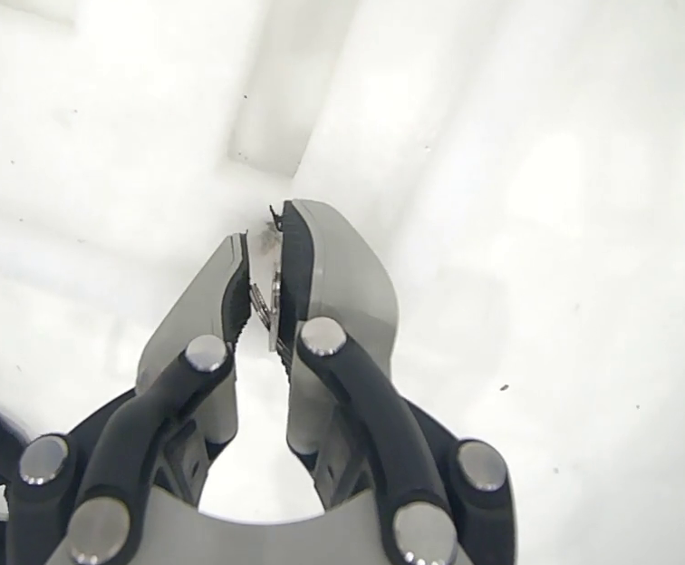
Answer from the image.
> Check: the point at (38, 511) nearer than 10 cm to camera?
yep
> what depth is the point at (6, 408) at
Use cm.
21.6
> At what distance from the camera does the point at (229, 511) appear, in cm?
25.3
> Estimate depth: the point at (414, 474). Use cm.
6.8
